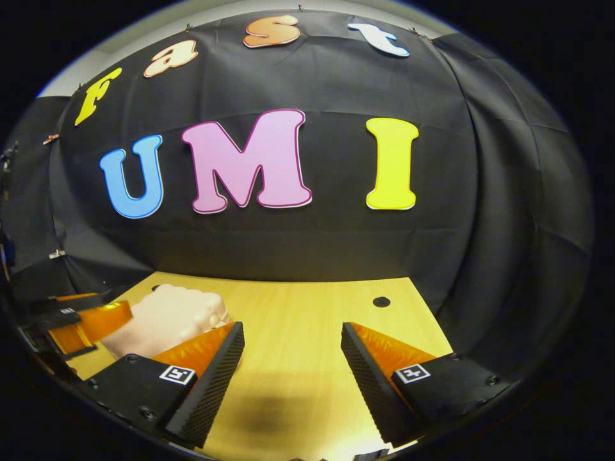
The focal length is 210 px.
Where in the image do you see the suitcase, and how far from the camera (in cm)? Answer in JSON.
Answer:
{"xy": [164, 320], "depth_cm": 31.6}

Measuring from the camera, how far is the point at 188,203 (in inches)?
21.74

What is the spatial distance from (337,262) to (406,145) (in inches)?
18.95

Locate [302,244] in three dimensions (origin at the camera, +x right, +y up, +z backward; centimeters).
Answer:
(-1.4, -5.1, -63.8)

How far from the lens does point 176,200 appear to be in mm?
545

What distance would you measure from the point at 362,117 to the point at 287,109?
20.6 cm

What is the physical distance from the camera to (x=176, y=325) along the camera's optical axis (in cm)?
31.0

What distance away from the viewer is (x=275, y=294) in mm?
664

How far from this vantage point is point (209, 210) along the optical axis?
56.6 cm

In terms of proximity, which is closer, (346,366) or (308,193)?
(346,366)

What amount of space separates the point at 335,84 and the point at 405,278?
771 millimetres

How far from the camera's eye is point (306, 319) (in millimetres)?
536

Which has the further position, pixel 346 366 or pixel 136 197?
pixel 136 197

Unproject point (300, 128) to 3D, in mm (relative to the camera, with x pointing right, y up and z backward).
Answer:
(-13, 310, -487)

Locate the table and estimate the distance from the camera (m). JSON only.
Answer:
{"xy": [299, 320], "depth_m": 0.531}

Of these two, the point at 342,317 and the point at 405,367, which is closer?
the point at 405,367

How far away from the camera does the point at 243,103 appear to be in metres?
0.445

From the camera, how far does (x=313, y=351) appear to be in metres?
0.412

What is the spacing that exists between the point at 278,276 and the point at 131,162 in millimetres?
705
